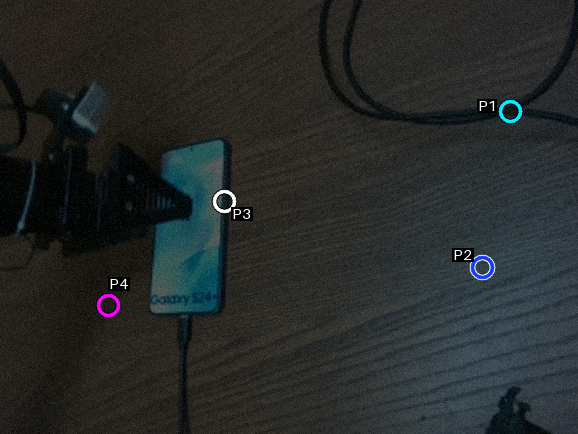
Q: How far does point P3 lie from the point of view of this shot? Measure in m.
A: 0.468 m
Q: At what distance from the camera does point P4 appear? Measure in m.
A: 0.499 m
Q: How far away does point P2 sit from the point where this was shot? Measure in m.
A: 0.372 m
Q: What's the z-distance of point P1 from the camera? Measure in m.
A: 0.392 m
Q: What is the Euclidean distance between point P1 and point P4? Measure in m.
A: 0.376 m
